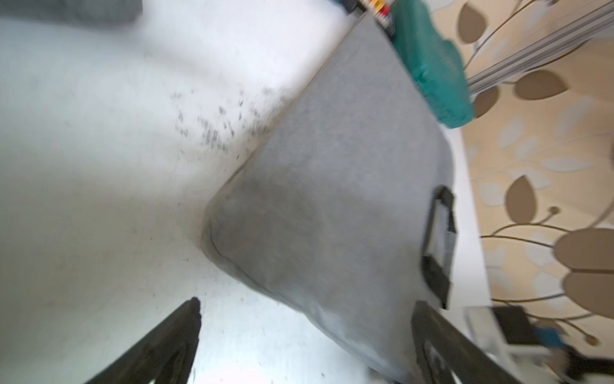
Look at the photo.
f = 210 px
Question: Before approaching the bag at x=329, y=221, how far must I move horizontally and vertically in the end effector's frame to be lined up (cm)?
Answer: right by 2.1, then down by 2.4

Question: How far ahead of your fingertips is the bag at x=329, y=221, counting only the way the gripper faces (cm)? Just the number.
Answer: 10.0

